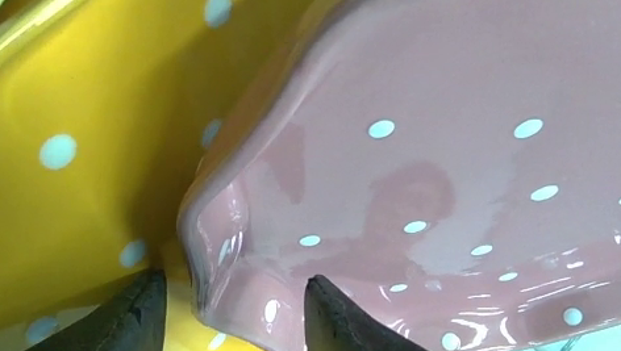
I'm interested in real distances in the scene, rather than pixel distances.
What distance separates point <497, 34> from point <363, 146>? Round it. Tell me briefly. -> About 3 centimeters apart.
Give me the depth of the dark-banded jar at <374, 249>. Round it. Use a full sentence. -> This image doesn't seem to have a dark-banded jar in it.
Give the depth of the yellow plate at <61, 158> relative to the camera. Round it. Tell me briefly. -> The camera is 10 centimeters from the yellow plate at <61, 158>.
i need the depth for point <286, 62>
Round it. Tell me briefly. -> Point <286, 62> sits about 10 centimeters away.
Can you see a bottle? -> nope
